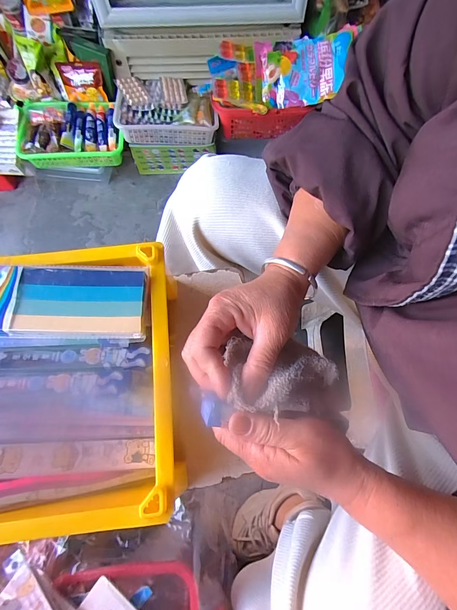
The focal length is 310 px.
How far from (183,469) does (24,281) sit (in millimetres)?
231

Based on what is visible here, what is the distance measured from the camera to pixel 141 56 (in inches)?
32.52

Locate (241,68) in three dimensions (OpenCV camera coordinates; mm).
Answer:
(36, -607, 797)

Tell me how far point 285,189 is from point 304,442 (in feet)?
0.829

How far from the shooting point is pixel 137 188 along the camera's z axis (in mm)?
948

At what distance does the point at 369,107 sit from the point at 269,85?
2.122 feet

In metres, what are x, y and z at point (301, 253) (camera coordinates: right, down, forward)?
(0.066, -0.047, 0.278)

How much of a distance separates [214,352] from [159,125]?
771 millimetres

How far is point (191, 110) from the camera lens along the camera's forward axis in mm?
833

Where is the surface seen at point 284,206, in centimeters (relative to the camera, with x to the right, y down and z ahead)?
(6.3, -11.2, 34.9)

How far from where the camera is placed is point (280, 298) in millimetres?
255

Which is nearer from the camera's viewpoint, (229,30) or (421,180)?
(421,180)

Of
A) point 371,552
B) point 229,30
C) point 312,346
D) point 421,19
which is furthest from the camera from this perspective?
point 229,30

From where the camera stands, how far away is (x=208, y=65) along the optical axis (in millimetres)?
811

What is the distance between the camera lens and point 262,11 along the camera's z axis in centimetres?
77.7

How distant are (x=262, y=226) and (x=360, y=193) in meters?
0.117

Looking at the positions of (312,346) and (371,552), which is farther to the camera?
(312,346)

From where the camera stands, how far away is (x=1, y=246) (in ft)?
2.912

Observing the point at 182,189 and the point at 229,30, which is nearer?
the point at 182,189

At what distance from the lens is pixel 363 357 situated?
1.626 ft

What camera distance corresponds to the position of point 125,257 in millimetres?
297

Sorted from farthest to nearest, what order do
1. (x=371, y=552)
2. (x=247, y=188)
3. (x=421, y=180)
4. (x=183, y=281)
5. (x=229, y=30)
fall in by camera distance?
(x=229, y=30)
(x=183, y=281)
(x=247, y=188)
(x=371, y=552)
(x=421, y=180)

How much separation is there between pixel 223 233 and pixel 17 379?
9.66 inches
